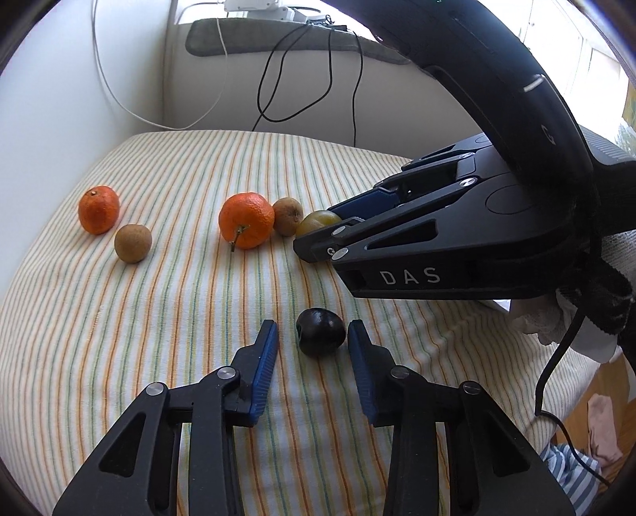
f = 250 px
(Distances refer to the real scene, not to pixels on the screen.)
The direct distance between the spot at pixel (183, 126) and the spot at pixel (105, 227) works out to 35.2 cm.
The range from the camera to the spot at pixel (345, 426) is 9.4 cm.
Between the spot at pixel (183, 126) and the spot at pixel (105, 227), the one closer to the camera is the spot at pixel (105, 227).
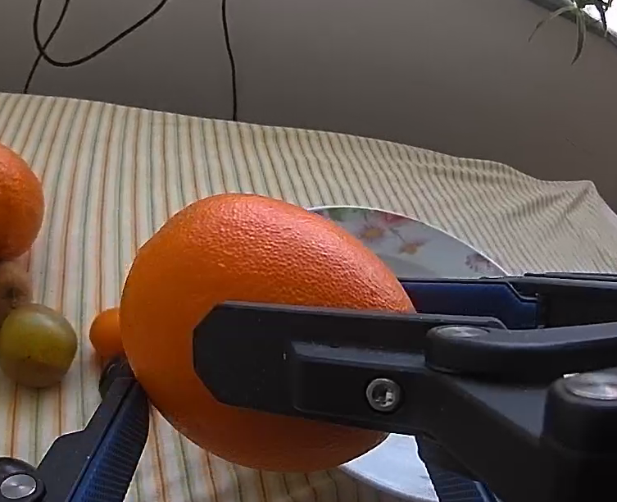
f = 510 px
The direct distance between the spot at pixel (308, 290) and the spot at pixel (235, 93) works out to 46.0 cm.
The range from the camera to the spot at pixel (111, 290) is 22.3 cm.
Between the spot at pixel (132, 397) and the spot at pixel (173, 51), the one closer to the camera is the spot at pixel (132, 397).
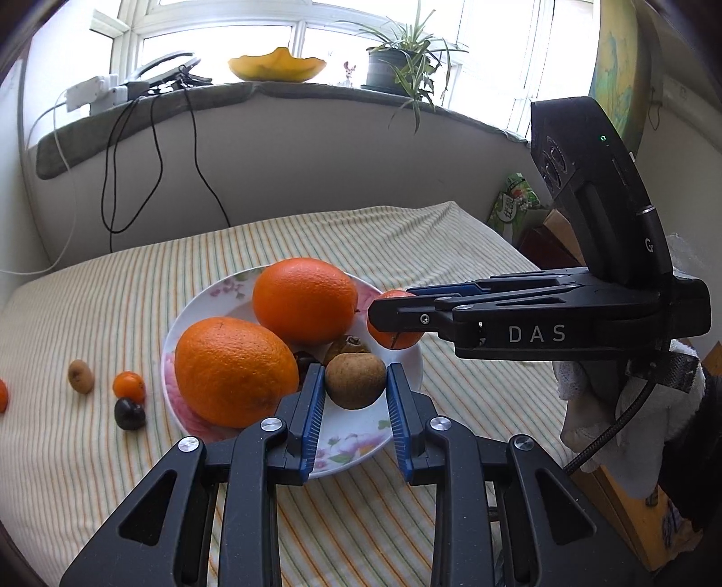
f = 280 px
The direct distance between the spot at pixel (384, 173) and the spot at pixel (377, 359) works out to 51.7 cm.
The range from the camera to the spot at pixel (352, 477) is 14.1 cm.
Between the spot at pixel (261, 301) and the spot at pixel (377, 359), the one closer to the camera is the spot at pixel (377, 359).
